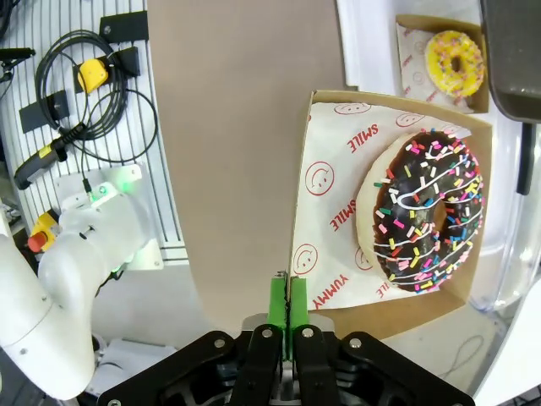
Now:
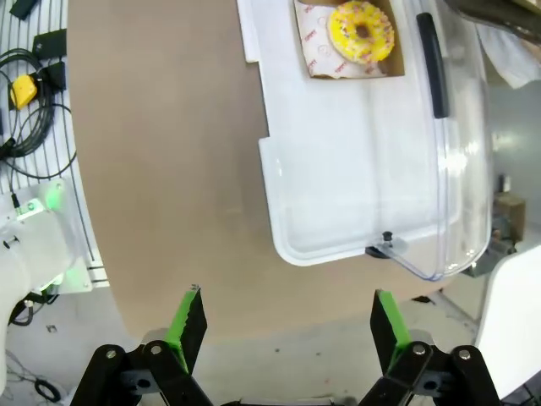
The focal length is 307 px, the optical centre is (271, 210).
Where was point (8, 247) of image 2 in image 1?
[85, 238]
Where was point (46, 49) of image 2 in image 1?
[116, 32]
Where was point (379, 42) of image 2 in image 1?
[471, 79]
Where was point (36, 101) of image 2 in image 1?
[107, 86]
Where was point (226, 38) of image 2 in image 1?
[326, 54]
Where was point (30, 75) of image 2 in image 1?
[99, 59]
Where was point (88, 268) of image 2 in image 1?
[160, 248]
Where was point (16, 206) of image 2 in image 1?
[88, 191]
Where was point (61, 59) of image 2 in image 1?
[133, 44]
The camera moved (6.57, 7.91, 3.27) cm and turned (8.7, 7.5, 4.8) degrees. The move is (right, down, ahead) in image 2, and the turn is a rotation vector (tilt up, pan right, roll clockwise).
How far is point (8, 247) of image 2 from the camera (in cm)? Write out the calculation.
In image 1: (85, 238)
Lens distortion: too large to triangulate
Depth ~ 34.7 cm
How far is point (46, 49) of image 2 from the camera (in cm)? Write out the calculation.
In image 1: (116, 32)
Lens distortion: too large to triangulate
Depth ~ 42.2 cm
